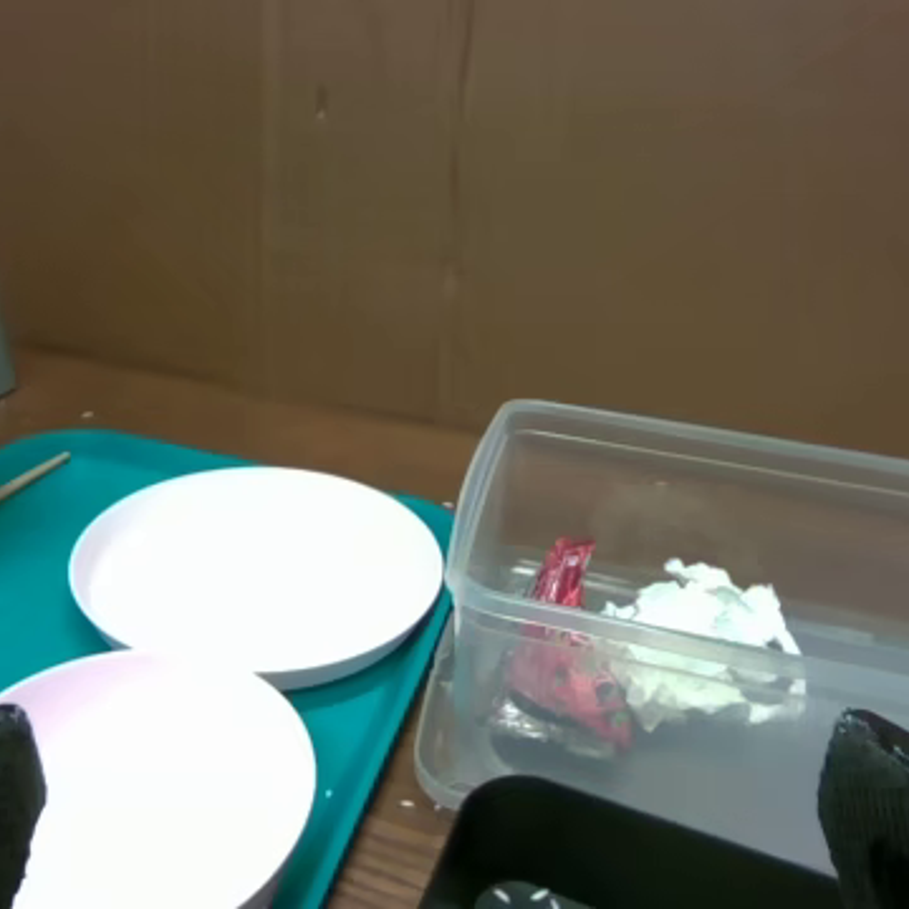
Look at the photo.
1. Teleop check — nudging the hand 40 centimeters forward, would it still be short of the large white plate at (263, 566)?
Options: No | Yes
No
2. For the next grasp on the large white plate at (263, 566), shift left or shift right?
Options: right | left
left
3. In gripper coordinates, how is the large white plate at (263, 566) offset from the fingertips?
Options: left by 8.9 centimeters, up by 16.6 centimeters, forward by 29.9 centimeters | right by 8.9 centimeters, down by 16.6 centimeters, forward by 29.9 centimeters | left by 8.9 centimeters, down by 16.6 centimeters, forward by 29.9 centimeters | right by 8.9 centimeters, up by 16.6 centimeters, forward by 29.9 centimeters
left by 8.9 centimeters, down by 16.6 centimeters, forward by 29.9 centimeters
